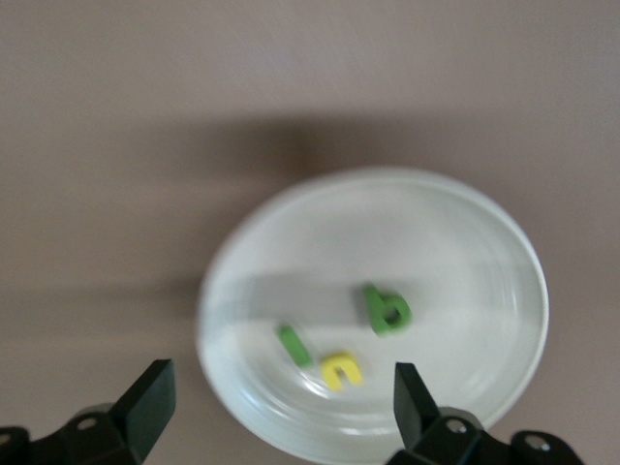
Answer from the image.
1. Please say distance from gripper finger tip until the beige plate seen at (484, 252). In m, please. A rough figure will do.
Roughly 0.13 m.
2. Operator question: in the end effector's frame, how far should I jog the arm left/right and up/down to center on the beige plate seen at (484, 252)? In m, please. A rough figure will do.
Right 0.11 m, up 0.04 m.
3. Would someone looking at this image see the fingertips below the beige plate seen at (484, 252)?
Yes.
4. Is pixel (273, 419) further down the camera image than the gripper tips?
Yes.
